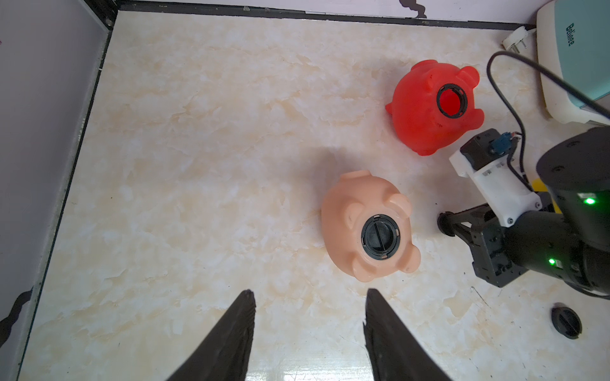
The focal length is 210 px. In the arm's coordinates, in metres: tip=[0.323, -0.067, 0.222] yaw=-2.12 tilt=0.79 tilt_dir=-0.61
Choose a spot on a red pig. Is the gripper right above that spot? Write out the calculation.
Red pig: pixel (433, 111)
Spot straight below the gripper: (298, 272)
Gap right in the picture ≈ 0.169 m
Gap up in the picture ≈ 0.183 m
Picture right, in the arm's axes = (cos(yaw), sin(yaw)) = (cos(-2.12), sin(-2.12)) = (-0.522, -0.853)
Picture up, in the arm's axes = (-sin(yaw), cos(yaw)) = (0.853, -0.522)
Move = gap right · picture right + gap up · picture up = 0.169 · (-0.522, -0.853) + 0.183 · (0.853, -0.522) = (0.068, -0.240) m
New position = tip + move = (0.323, -0.067) + (0.068, -0.240) = (0.391, -0.307) m
Length of the move = √(0.068² + (-0.240)²) = 0.249 m
Lined up (within 0.02 m)? 0.249 ≥ 0.02, so no
